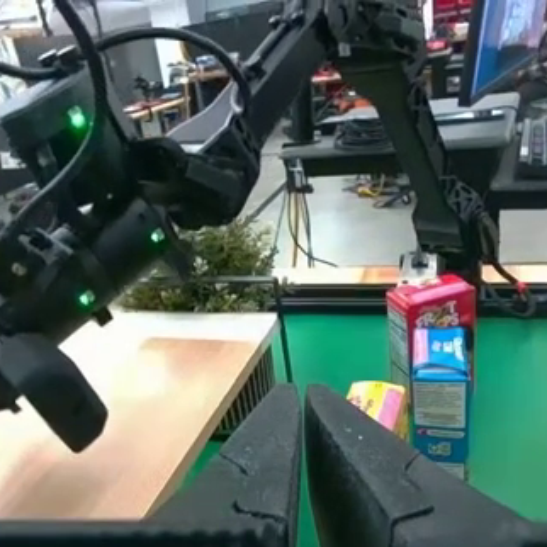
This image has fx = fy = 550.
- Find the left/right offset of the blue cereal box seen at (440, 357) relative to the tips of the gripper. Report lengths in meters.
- Right: 0.131 meters.
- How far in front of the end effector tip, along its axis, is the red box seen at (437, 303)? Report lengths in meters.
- 0.390 meters.
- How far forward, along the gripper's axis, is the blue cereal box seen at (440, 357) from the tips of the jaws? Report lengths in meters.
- 0.280 meters.
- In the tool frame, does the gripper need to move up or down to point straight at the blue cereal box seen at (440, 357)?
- Down.
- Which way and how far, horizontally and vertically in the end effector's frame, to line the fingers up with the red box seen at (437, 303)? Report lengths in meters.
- Right: 0.163 meters; down: 0.113 meters.
